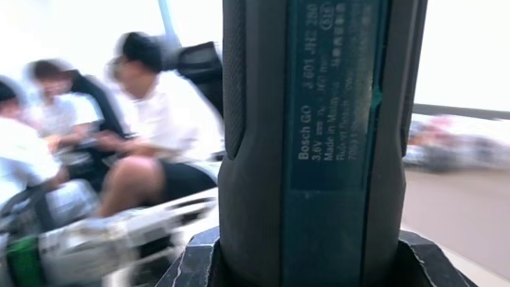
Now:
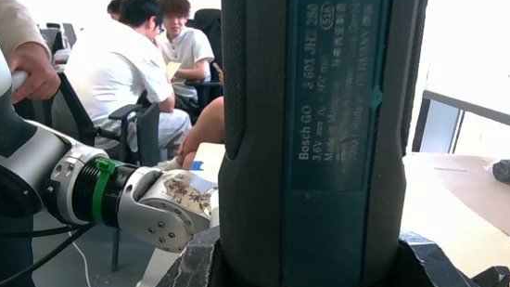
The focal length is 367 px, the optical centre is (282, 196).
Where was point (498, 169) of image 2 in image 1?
hidden
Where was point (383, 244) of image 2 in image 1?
on the gripper
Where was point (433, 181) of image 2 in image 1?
hidden
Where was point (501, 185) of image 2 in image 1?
hidden
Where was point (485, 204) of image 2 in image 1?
hidden
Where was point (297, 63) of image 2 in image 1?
on the gripper
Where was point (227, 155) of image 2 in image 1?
on the gripper
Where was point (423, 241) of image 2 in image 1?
on the gripper
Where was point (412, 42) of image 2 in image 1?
on the gripper
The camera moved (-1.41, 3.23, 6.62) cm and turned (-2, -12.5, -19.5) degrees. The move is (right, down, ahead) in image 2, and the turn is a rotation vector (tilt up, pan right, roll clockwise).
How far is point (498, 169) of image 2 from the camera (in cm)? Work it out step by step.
Match in image 1: hidden, so can't triangulate
Depth: about 61.9 cm
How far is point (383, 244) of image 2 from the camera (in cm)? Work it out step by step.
Match in image 1: it moves with the camera, so can't triangulate
Depth: about 7.0 cm
